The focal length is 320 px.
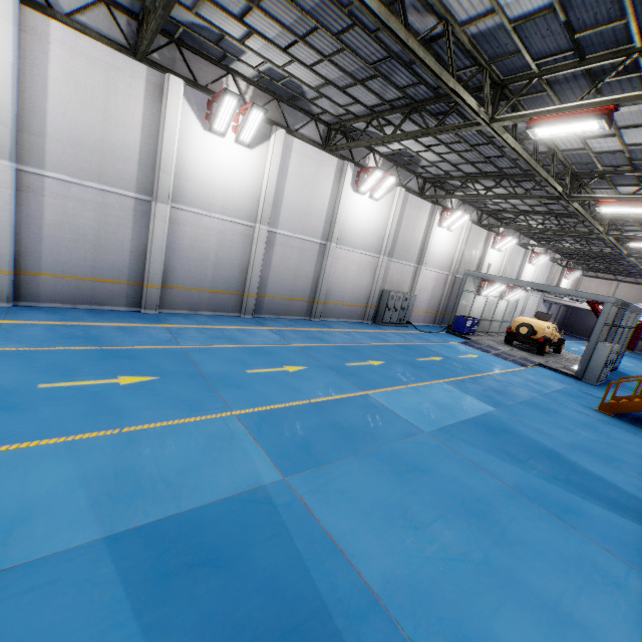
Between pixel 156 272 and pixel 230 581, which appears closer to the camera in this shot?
pixel 230 581

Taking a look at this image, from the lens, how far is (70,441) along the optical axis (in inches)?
193

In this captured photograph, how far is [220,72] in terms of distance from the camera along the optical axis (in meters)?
11.4

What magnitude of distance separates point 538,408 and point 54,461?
1311cm

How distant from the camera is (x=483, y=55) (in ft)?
26.5

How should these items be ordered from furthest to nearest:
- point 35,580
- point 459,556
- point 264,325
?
1. point 264,325
2. point 459,556
3. point 35,580

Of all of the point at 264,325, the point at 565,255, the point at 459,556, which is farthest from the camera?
the point at 565,255

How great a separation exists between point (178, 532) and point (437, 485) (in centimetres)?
434

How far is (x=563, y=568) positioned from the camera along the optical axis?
4602 millimetres

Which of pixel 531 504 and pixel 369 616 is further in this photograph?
pixel 531 504

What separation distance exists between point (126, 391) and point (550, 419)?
12.1 metres

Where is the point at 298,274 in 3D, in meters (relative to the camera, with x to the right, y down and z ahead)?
(-1.11, -2.30, 15.84)

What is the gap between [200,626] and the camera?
300cm

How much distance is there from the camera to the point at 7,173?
881 centimetres

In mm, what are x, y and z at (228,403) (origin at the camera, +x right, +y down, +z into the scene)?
(-2019, 1801, 6984)

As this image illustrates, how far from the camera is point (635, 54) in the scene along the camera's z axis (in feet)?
22.4

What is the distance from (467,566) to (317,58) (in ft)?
41.7

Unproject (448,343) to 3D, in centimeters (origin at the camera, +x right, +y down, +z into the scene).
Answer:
(761, 134, 1909)

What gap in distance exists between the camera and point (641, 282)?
39188 millimetres

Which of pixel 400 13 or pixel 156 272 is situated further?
pixel 156 272

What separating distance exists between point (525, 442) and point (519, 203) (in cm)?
1751

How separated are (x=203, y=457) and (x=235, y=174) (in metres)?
11.0

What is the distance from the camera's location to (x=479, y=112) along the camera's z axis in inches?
341
